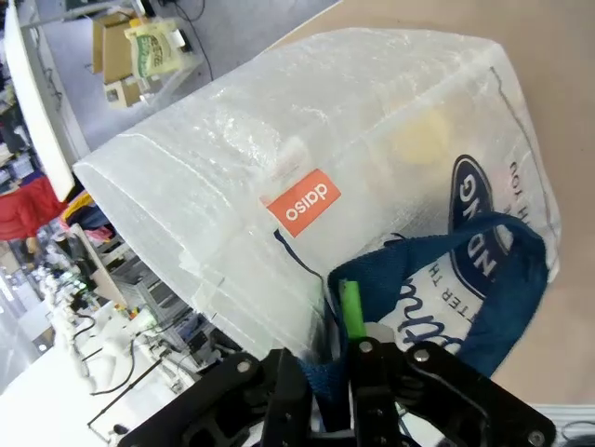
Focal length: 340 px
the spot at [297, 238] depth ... 0.116 m
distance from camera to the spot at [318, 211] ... 0.120 m
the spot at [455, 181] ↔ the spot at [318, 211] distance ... 0.083 m
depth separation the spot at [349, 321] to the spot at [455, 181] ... 0.046 m
